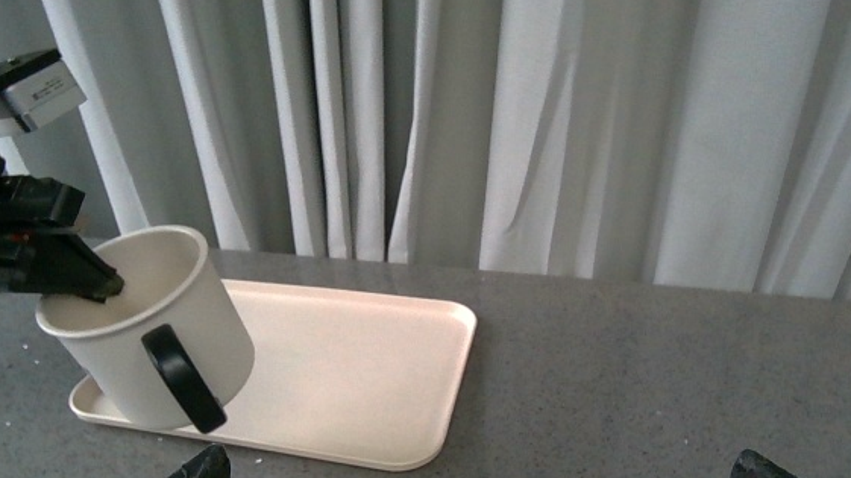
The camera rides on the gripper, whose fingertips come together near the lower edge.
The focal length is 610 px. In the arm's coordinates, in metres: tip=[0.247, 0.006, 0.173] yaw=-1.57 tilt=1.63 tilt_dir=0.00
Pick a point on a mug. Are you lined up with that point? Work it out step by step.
Mug: at (166, 346)
Where the gripper would land if lowered vertically: below the picture
Error right in the picture ≈ -0.146 m
Error up in the picture ≈ 0.193 m
Picture right, in the arm's axes = (cos(yaw), sin(yaw)) = (cos(-1.57), sin(-1.57)) = (0.001, -1.000)
Picture up, in the arm's axes = (-sin(yaw), cos(yaw)) = (1.000, 0.001)
Move = error right · picture right + error up · picture up = -0.146 · (0.001, -1.000) + 0.193 · (1.000, 0.001) = (0.193, 0.146) m
New position = tip + move = (0.247, 0.006) + (0.193, 0.146) = (0.440, 0.152) m
Length of the move = √(0.193² + 0.146²) = 0.242 m
Lined up (within 0.02 m)? 0.242 ≥ 0.02, so no
